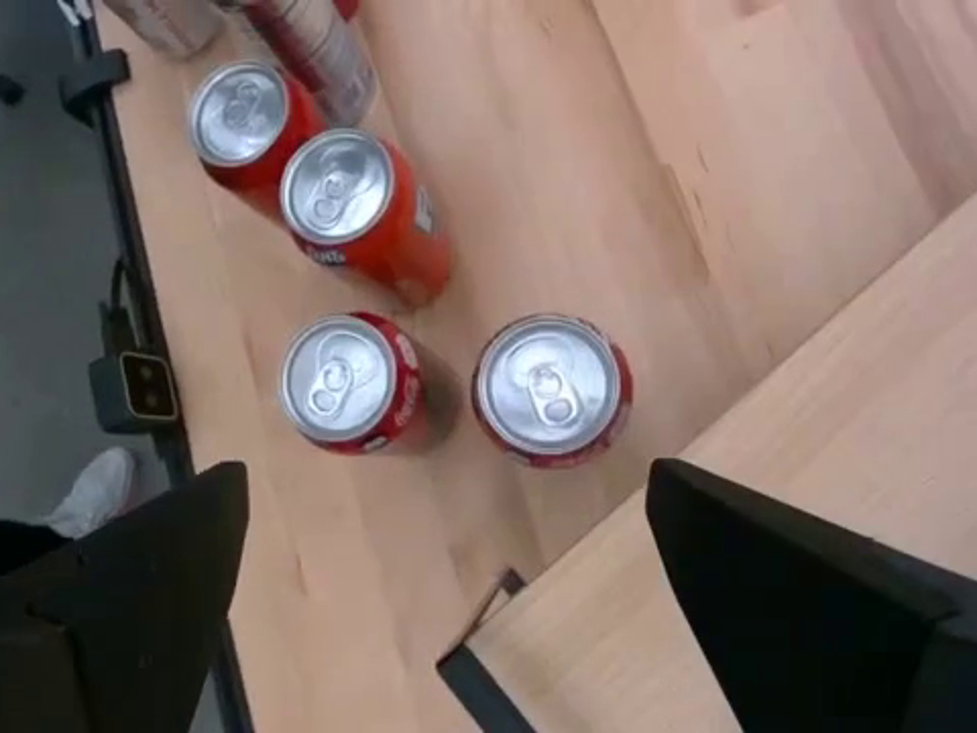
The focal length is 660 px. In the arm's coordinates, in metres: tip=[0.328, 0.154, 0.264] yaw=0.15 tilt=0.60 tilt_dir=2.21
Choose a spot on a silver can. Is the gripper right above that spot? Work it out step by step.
Silver can: pixel (550, 385)
Going straight down, the gripper lands at: (564, 481)
Gap right in the image ≈ 0.004 m
Gap up in the image ≈ 0.037 m
Image right, in the arm's axes = (cos(yaw), sin(yaw)) = (cos(0.15), sin(0.15)) = (0.989, 0.149)
Image up, in the arm's axes = (-sin(yaw), cos(yaw)) = (-0.149, 0.989)
Move = gap right × image right + gap up × image up = 0.004 × (0.989, 0.149) + 0.037 × (-0.149, 0.989) = (-0.002, 0.037) m
Target = tip + move = (0.328, 0.154) + (-0.002, 0.037) = (0.326, 0.191) m
Length of the move = √((-0.002)² + 0.037²) = 0.037 m
Lined up (within 0.02 m)? 0.037 ≥ 0.02, so no
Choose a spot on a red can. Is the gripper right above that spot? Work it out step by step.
Red can: pixel (257, 119)
Going straight down, the gripper lands at: (564, 481)
Gap right in the image ≈ -0.127 m
Gap up in the image ≈ 0.169 m
Image right, in the arm's axes = (cos(yaw), sin(yaw)) = (cos(0.15), sin(0.15)) = (0.989, 0.149)
Image up, in the arm's axes = (-sin(yaw), cos(yaw)) = (-0.149, 0.989)
Move = gap right × image right + gap up × image up = -0.127 × (0.989, 0.149) + 0.169 × (-0.149, 0.989) = (-0.151, 0.148) m
Target = tip + move = (0.328, 0.154) + (-0.151, 0.148) = (0.177, 0.302) m
Length of the move = √((-0.151)² + 0.148²) = 0.211 m
Lined up (within 0.02 m)? 0.211 ≥ 0.02, so no
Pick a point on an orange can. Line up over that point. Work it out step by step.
Orange can: pixel (355, 202)
Going straight down, the gripper lands at: (564, 481)
Gap right in the image ≈ -0.078 m
Gap up in the image ≈ 0.122 m
Image right, in the arm's axes = (cos(yaw), sin(yaw)) = (cos(0.15), sin(0.15)) = (0.989, 0.149)
Image up, in the arm's axes = (-sin(yaw), cos(yaw)) = (-0.149, 0.989)
Move = gap right × image right + gap up × image up = -0.078 × (0.989, 0.149) + 0.122 × (-0.149, 0.989) = (-0.095, 0.109) m
Target = tip + move = (0.328, 0.154) + (-0.095, 0.109) = (0.233, 0.263) m
Length of the move = √((-0.095)² + 0.109²) = 0.145 m
Lined up to begin with (within 0.02 m)? 0.145 ≥ 0.02, so no
